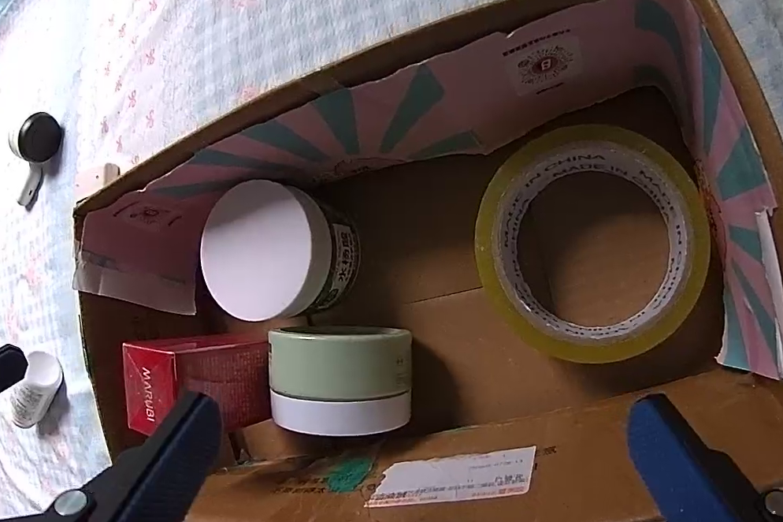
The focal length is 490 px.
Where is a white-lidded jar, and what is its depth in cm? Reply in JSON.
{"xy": [263, 249], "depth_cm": 22.0}
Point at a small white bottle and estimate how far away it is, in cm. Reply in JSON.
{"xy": [38, 389], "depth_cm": 34.7}
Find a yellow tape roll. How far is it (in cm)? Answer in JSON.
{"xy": [594, 244], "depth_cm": 21.8}
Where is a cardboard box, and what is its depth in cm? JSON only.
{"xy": [578, 504], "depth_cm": 13.5}
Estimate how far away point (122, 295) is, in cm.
23.8
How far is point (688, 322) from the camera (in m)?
0.20
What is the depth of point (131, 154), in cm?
34.3
